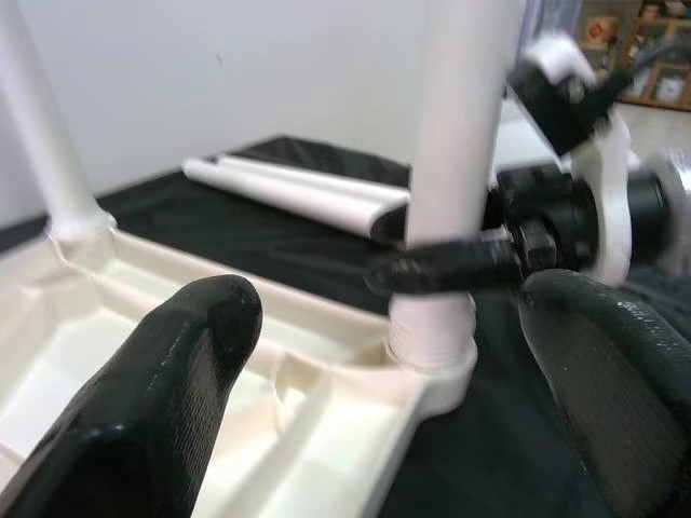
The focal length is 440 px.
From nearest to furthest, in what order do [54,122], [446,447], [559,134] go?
[559,134] → [446,447] → [54,122]

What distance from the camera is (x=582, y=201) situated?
19.9 cm

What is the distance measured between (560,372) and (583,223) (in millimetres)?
131

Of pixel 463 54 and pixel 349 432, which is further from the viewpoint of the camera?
pixel 349 432

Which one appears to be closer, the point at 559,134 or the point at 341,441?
the point at 559,134

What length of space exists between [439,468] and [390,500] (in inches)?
1.29

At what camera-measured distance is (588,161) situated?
0.19 metres

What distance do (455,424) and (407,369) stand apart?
4.3cm

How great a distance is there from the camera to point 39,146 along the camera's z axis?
1.189 feet

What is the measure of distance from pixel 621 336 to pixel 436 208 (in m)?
0.16

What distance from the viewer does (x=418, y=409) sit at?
0.848 feet

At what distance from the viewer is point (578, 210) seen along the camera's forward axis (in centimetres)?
19.8

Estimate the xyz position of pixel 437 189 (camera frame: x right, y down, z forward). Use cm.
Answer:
(4.6, -3.6, 22.2)

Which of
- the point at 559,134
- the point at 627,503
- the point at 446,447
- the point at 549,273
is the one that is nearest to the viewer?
the point at 627,503

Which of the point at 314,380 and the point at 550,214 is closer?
the point at 550,214

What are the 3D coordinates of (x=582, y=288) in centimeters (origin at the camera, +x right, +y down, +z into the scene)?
(4.5, 0.5, 8.3)

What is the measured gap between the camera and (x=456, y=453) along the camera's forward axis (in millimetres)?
246

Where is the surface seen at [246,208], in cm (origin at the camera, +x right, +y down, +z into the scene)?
(-11.5, -6.0, 50.6)

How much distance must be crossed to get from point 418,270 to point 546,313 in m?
0.11

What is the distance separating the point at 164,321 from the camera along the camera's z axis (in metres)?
0.07

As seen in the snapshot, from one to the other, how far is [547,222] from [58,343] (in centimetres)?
34.9

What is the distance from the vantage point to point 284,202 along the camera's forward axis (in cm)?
47.6

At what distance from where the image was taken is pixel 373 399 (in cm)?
26.9
